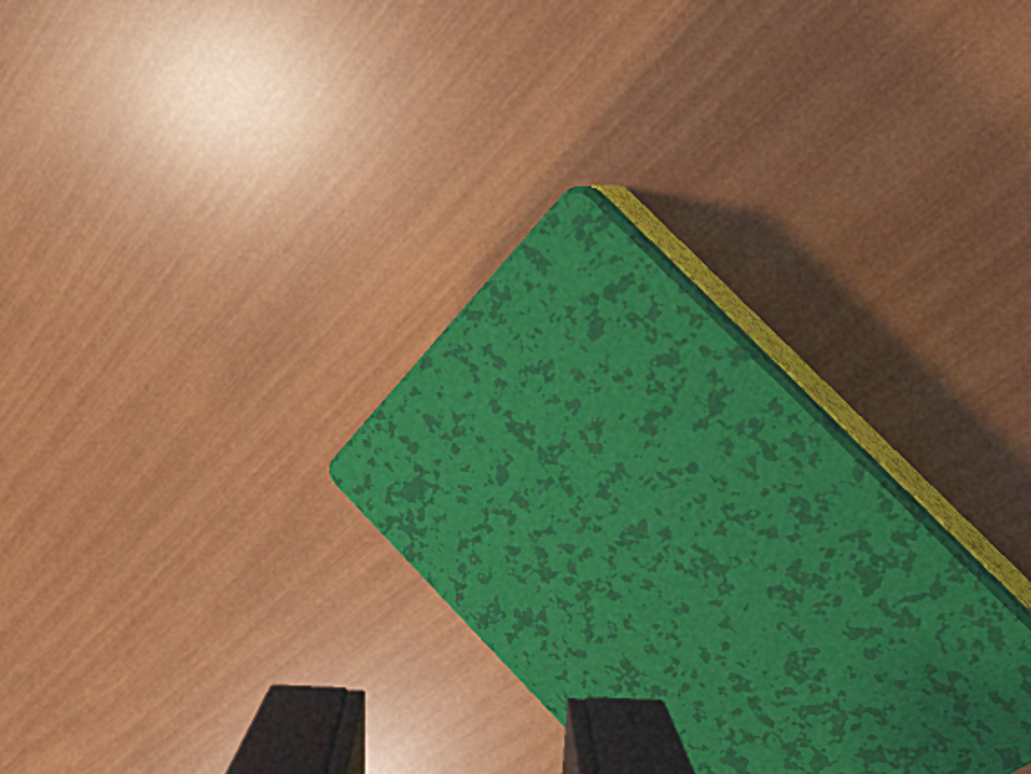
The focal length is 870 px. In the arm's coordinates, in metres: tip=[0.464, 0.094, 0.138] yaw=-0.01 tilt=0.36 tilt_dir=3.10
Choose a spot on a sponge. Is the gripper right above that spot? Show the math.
Sponge: pixel (700, 539)
Going straight down, the gripper lands at: (594, 551)
Offset right in the image ~ 0.016 m
Offset up in the image ~ 0.005 m
Image right, in the arm's axes = (cos(yaw), sin(yaw)) = (cos(-0.01), sin(-0.01)) = (1.000, -0.010)
Image up, in the arm's axes = (-sin(yaw), cos(yaw)) = (0.010, 1.000)
Move = offset right * image right + offset up * image up = 0.016 * (1.000, -0.010) + 0.005 * (0.010, 1.000) = (0.016, 0.005) m
Goal = tip + move = (0.464, 0.094) + (0.016, 0.005) = (0.480, 0.099) m
Length of the move = sqrt(0.016**2 + 0.005**2) = 0.017 m
Lined up (within 0.02 m)? 0.017 < 0.02, so yes
